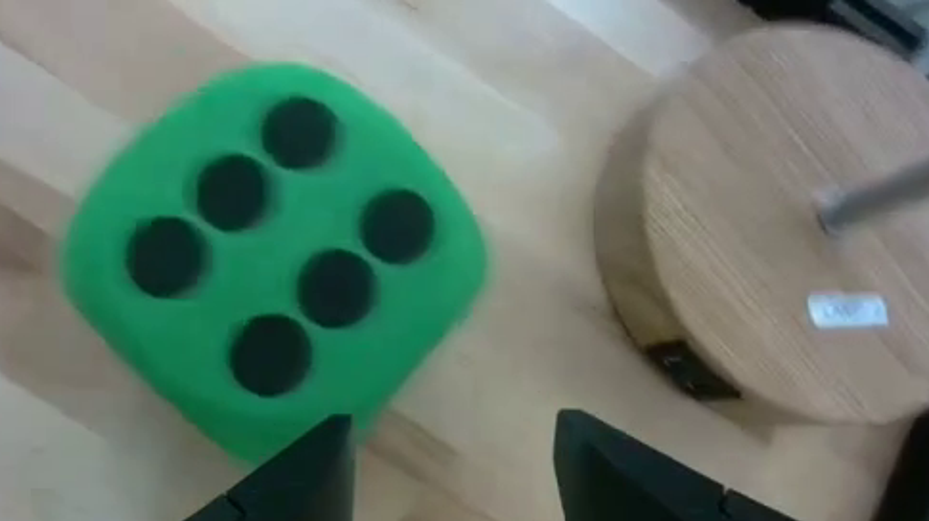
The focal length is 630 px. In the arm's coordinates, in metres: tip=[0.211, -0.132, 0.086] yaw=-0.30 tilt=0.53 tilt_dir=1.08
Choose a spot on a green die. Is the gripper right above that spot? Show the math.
Green die: at (272, 257)
Going straight down, the gripper lands at: (406, 447)
Offset right in the image: about -0.037 m
Offset up in the image: about 0.039 m
Image right, in the arm's axes = (cos(yaw), sin(yaw)) = (cos(-0.30), sin(-0.30)) = (0.955, -0.296)
Image up, in the arm's axes = (-sin(yaw), cos(yaw)) = (0.296, 0.955)
Move = offset right * image right + offset up * image up = -0.037 * (0.955, -0.296) + 0.039 * (0.296, 0.955) = (-0.024, 0.048) m
New position = tip + move = (0.211, -0.132) + (-0.024, 0.048) = (0.187, -0.084) m
Length of the move = sqrt((-0.024)^2 + 0.048^2) = 0.054 m
Lined up (within 0.02 m)? 0.054 >= 0.02, so no
